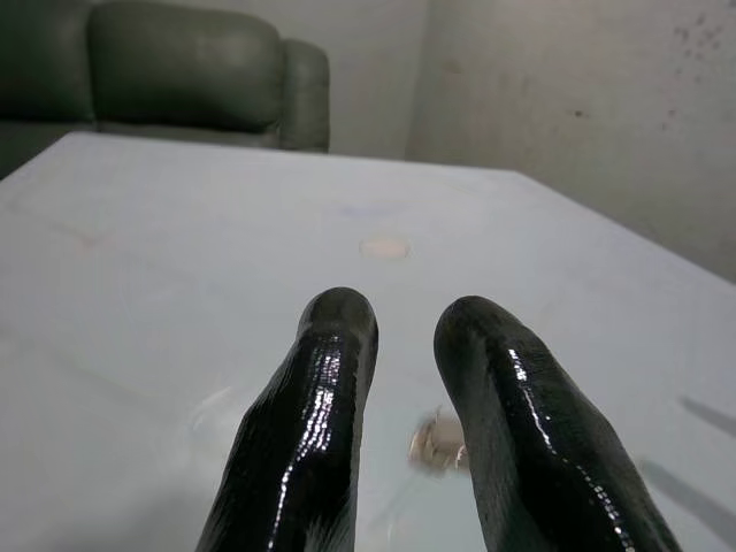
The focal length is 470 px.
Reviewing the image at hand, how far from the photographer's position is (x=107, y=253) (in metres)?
0.39

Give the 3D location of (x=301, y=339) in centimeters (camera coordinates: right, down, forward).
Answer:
(-1.1, 1.0, 7.6)

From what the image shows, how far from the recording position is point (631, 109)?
2.803 feet

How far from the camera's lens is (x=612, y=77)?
2.902 feet

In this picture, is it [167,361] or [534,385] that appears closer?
[534,385]

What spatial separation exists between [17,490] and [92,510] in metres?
0.03

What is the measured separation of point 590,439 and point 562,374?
0.040 ft

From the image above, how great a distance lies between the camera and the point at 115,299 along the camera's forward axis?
0.33 metres

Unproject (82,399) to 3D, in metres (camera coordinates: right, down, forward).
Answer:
(-0.153, 0.065, 0.246)

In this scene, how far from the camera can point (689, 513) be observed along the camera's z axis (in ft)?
0.77

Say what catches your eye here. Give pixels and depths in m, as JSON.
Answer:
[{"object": "keys", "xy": [439, 443], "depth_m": 0.253}]

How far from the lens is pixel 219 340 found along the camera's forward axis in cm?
30.6

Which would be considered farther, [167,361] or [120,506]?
[167,361]

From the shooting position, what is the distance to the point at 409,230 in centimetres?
54.0

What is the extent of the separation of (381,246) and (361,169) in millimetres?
438

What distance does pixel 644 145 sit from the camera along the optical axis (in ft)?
2.76

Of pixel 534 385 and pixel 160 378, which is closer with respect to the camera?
pixel 534 385

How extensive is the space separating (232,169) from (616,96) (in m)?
0.73
